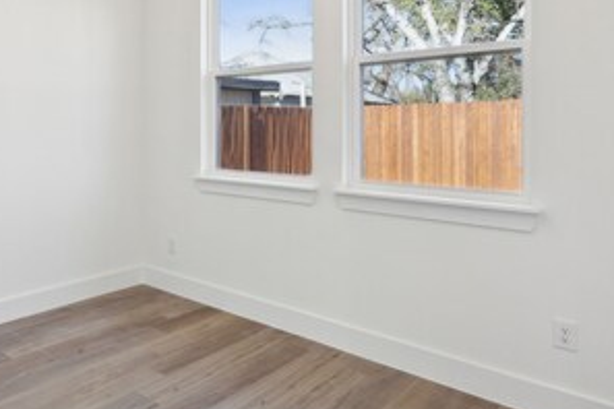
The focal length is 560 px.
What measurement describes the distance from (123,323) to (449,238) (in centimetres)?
196

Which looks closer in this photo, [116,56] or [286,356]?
[286,356]

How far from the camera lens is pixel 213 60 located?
3.83 m

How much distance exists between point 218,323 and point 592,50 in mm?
2427

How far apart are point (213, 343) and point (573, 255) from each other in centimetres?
182

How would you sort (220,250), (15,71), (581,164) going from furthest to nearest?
(220,250), (15,71), (581,164)

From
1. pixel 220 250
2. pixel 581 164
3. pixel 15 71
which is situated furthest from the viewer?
pixel 220 250

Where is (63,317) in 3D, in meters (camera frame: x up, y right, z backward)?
(-0.74, -1.59, -3.45)

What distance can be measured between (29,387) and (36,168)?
4.78ft

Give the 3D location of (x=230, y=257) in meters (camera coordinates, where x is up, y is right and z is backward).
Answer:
(-0.34, -0.54, -3.79)

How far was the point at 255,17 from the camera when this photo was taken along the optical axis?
363 cm

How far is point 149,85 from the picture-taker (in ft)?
13.4

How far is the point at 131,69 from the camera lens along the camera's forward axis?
3.99 metres

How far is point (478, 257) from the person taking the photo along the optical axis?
292cm

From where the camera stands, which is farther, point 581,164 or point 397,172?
point 397,172

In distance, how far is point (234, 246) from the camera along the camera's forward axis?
376 cm

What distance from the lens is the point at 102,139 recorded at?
3.83 metres

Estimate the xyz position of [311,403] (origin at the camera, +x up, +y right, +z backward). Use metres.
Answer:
(-0.90, -0.02, -2.76)

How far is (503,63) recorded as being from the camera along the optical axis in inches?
113

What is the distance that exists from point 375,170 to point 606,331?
120cm

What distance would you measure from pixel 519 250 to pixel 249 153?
1.68m

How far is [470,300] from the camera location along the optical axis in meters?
2.97

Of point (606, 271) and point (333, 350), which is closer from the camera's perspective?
point (606, 271)
